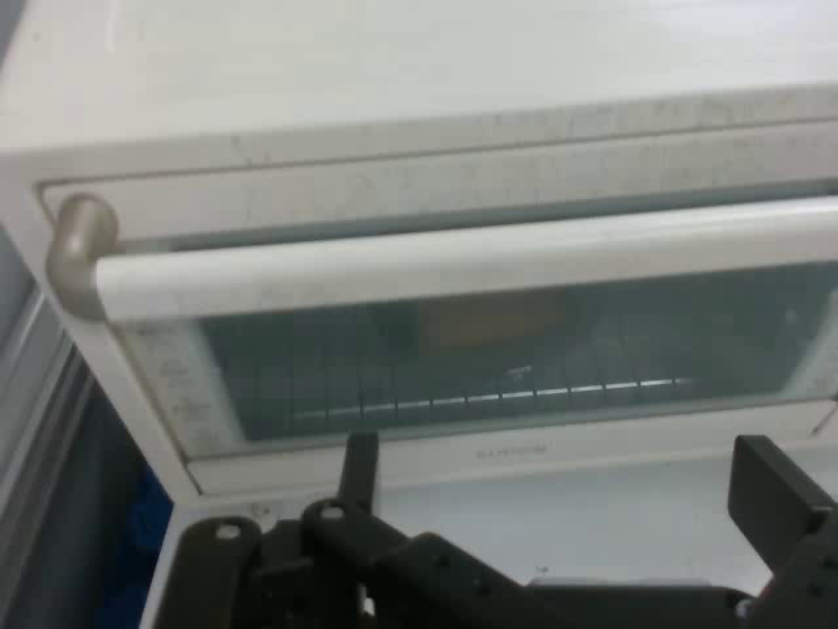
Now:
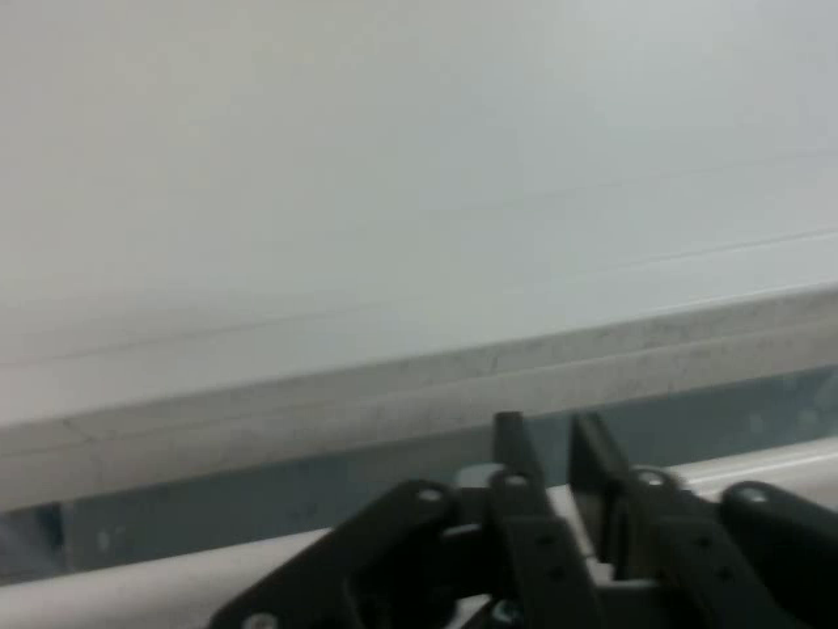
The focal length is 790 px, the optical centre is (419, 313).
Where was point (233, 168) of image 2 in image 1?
out of view
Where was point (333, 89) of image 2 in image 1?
out of view
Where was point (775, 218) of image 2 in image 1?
[808, 35]
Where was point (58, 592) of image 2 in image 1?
[223, 257]
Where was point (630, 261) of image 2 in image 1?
[686, 58]
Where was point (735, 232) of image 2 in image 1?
[774, 43]
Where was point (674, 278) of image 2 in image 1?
[723, 70]
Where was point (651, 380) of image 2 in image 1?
[698, 170]
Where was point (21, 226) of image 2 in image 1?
[196, 18]
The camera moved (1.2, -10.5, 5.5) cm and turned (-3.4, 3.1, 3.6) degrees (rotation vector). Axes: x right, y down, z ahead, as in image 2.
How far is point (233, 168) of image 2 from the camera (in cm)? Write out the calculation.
Same point in image 1: out of view, so can't triangulate
Depth ≈ 26.9 cm
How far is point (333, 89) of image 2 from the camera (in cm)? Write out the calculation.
Same point in image 1: out of view, so can't triangulate
Depth ≈ 28.6 cm
